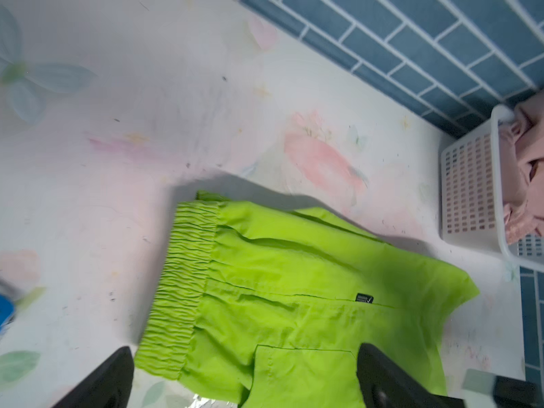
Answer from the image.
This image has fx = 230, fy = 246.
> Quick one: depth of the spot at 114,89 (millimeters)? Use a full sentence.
The spot at 114,89 sits 261 millimeters from the camera.
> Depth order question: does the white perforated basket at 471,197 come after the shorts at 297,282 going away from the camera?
Yes
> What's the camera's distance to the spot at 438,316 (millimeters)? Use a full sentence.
From the viewpoint of this photo, the spot at 438,316 is 437 millimeters away.
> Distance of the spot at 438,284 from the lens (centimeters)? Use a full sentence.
The spot at 438,284 is at a depth of 43.2 centimeters.
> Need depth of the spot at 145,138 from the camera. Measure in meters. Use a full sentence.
From where the picture was taken, the spot at 145,138 is about 0.268 meters away.
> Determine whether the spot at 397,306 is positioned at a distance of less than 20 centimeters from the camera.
No
